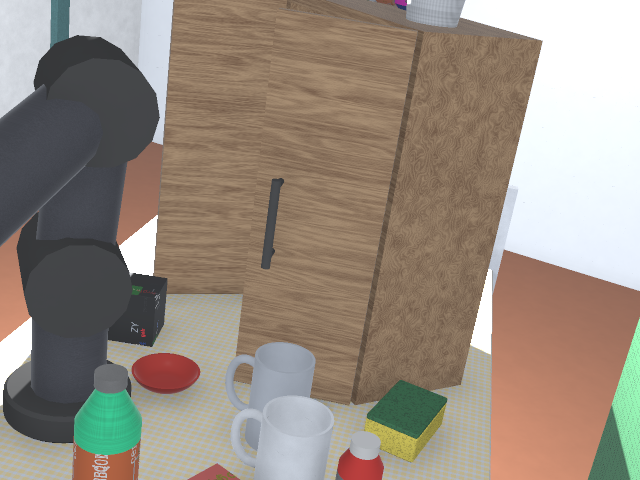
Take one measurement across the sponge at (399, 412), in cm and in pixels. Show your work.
Real size ≈ 7.4 cm
Edges: (382, 399), (431, 437)
Size in the image = √((431 - 382)² + (437 - 399)²) = 62 px
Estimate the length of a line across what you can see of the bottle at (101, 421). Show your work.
Real size ≈ 6.0 cm
Edges: (74, 421), (141, 423)
Size in the image = √((141 - 74)² + (423 - 421)²) = 67 px
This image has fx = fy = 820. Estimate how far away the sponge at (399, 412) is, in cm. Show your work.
Depth = focal length × real size / size in the image = 820 × 7.4 / 62 = 97.9 cm
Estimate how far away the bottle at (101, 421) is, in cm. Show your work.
Depth = focal length × real size / size in the image = 820 × 6.0 / 67 = 73.4 cm
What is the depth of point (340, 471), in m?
0.832
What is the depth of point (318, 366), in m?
1.045
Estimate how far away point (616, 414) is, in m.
1.583
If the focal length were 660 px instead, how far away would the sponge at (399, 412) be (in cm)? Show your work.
Depth = focal length × real size / size in the image = 660 × 7.4 / 62 = 78.8 cm
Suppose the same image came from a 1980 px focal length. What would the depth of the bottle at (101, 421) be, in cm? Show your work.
Depth = focal length × real size / size in the image = 1980 × 6.0 / 67 = 177.3 cm
